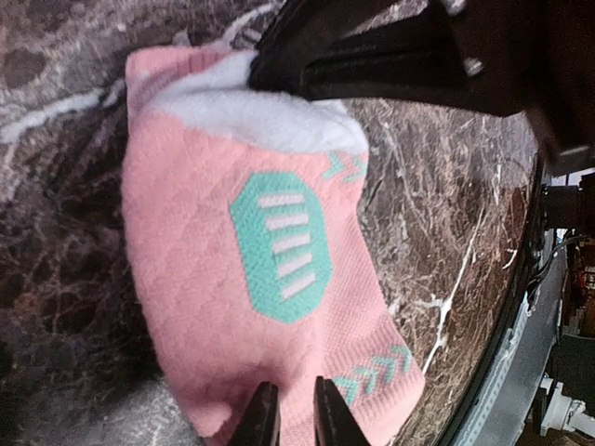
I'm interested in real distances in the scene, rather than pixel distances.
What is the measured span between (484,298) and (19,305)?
325mm

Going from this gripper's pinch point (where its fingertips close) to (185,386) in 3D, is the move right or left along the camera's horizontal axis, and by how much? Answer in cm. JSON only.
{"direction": "left", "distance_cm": 3.1}

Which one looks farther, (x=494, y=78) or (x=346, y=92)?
(x=346, y=92)

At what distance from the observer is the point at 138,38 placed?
94 mm

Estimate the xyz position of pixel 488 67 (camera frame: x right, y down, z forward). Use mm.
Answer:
(49, -39, 62)

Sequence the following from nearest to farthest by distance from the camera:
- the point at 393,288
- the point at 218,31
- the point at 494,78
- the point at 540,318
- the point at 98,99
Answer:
the point at 494,78 → the point at 98,99 → the point at 218,31 → the point at 393,288 → the point at 540,318

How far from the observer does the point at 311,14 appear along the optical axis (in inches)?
2.52

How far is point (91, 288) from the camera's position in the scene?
8.9 centimetres

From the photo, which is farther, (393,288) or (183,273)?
(393,288)

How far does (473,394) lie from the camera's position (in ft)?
0.856

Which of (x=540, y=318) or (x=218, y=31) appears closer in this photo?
(x=218, y=31)

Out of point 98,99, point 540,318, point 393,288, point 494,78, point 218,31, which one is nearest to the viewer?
point 494,78

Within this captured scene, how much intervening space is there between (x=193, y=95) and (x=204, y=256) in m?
0.042

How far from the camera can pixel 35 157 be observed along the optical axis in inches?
3.05

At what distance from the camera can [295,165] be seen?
99 mm

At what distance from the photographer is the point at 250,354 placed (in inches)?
3.43

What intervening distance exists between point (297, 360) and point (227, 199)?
5.7 centimetres

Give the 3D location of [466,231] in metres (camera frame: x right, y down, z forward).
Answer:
(0.138, 0.006, 0.223)

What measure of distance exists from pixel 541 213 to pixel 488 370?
0.230 metres

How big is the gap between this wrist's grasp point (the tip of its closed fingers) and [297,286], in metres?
0.035

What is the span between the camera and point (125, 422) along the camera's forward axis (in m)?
0.092

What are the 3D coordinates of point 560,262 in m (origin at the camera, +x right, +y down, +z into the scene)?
(0.592, 0.084, 0.519)

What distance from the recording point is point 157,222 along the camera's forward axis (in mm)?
74

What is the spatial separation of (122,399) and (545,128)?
156 mm

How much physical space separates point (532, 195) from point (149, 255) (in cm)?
46.9

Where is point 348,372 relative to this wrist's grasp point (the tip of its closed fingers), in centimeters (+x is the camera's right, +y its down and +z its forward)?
(2.0, 0.3, 2.0)

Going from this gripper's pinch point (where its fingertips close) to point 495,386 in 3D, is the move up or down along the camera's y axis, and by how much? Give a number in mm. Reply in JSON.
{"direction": "down", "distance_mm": 144}
